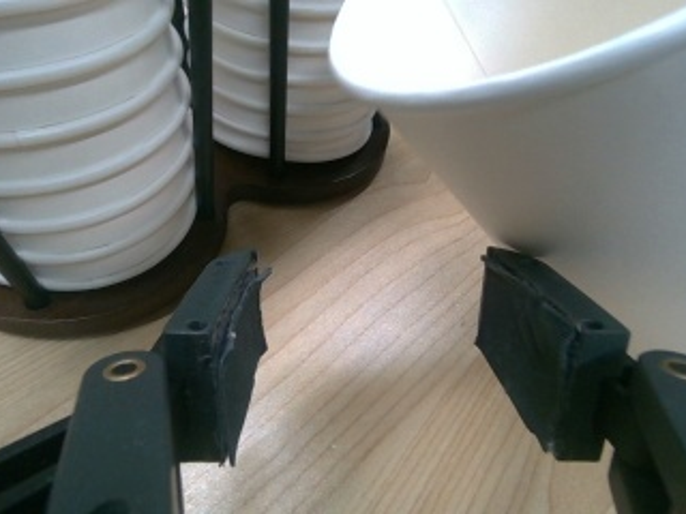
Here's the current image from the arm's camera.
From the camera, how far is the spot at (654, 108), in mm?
The spot at (654, 108) is at a depth of 60 millimeters.
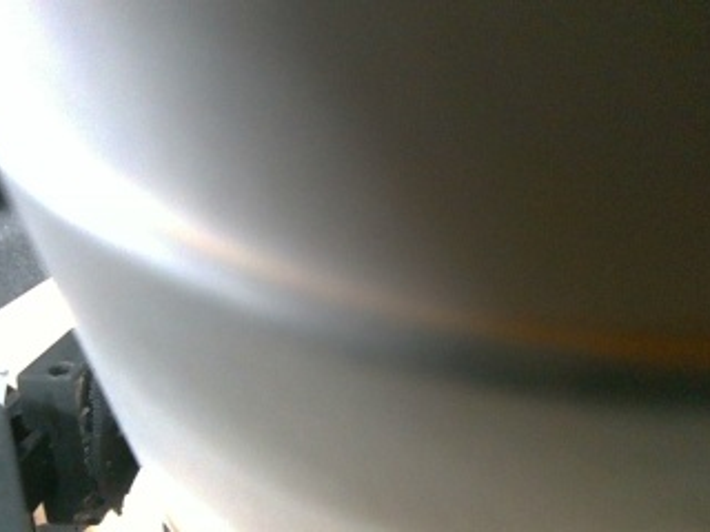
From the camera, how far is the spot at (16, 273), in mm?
The spot at (16, 273) is at a depth of 1362 millimeters.
